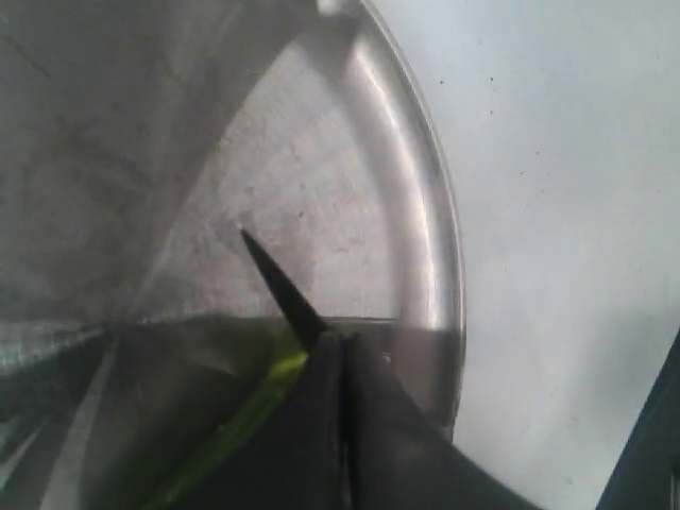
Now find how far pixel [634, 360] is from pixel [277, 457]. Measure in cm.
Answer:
I get 36.9cm.
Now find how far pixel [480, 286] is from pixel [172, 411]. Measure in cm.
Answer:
I get 15.1cm.
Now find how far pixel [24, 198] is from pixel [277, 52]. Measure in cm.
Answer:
I get 9.0cm.
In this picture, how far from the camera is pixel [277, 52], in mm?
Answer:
Roughly 175mm.
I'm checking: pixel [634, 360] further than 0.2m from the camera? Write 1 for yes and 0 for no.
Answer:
1
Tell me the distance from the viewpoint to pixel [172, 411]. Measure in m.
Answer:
Somewhere near 0.153m.
